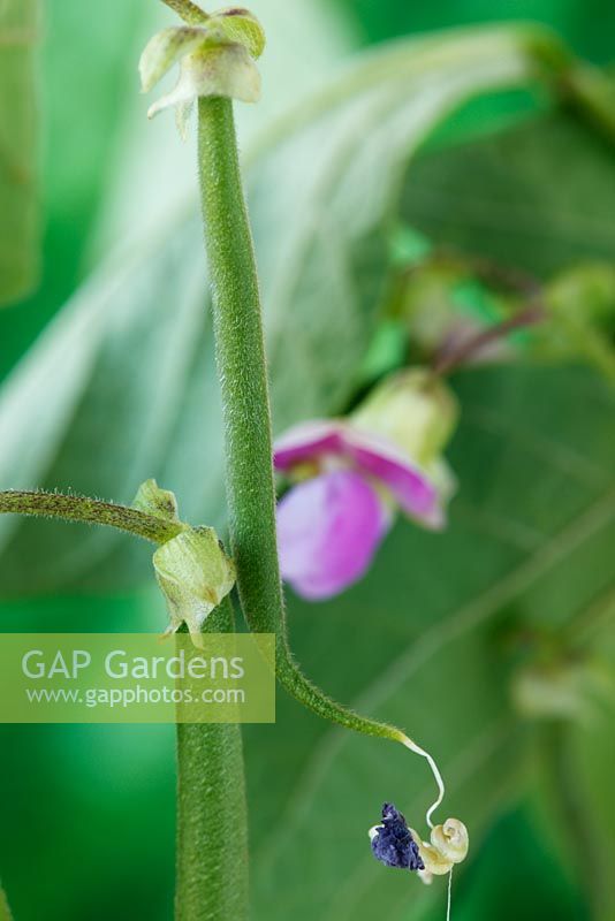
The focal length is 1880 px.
1. need width of the purple flower petal at (328,532)
Report lengths in cm. Roughly is fine. Tell me briefly.
1 cm, roughly.
2. What depth does the camera see the pink flower at (359,482) at in cm? Roughly is fine. Tell me briefly.
Depth: 17 cm.
3. Find the depth of the purple flower petal at (328,532). Report lengths in cm. Roughly is fine. Tell me briefly.
That's 16 cm.
